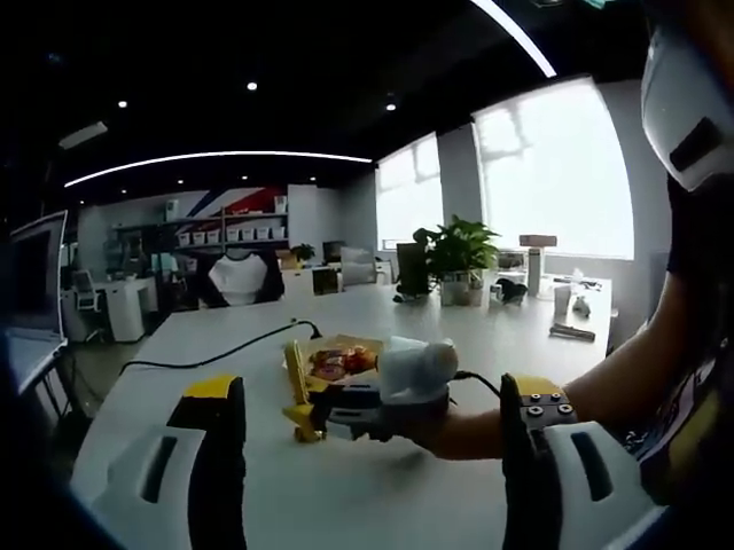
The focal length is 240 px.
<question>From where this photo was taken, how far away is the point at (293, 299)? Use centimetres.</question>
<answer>111.3</answer>
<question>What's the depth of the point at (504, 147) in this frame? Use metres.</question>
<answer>2.117</answer>
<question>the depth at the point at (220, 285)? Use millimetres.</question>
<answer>1009</answer>
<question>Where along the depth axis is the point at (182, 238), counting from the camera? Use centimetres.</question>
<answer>366.7</answer>
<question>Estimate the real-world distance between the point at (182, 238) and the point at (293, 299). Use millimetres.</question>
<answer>4334</answer>
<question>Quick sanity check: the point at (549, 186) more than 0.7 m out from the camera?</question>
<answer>Yes</answer>
